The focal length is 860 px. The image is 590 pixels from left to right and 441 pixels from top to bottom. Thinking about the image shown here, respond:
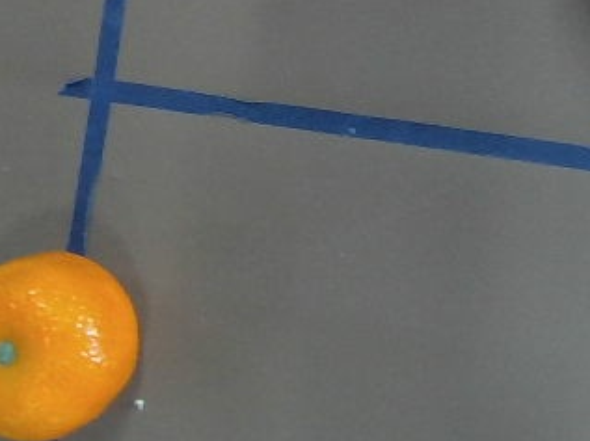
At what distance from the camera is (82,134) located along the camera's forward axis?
392 millimetres

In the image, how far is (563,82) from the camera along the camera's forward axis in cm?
34.6

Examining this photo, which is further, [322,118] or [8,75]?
[8,75]

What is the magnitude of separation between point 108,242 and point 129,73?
75 millimetres

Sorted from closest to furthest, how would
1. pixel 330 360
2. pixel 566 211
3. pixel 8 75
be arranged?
pixel 566 211, pixel 330 360, pixel 8 75

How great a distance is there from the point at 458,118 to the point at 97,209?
164mm

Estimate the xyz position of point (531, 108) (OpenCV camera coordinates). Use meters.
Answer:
(0.098, -0.046, 0.349)

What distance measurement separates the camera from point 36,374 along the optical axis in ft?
1.115

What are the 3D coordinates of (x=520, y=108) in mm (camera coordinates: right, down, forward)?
(94, -47, 351)

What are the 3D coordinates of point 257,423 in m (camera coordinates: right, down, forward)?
(-0.015, 0.087, 0.380)

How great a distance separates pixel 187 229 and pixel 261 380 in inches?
2.86

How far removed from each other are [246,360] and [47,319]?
0.085m

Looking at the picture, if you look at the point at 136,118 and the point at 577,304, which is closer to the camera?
the point at 577,304

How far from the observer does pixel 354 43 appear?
14.35 inches

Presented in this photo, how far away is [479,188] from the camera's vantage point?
35.5 centimetres

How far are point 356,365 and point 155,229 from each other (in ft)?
0.347

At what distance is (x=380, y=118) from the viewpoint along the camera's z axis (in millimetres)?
363

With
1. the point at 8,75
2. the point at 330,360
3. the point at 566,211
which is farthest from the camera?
the point at 8,75

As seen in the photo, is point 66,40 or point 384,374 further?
point 66,40

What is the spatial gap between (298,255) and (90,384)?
0.097m

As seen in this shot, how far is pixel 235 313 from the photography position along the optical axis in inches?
14.96

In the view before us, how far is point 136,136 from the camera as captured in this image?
38.7 centimetres

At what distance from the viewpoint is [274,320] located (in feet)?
1.235
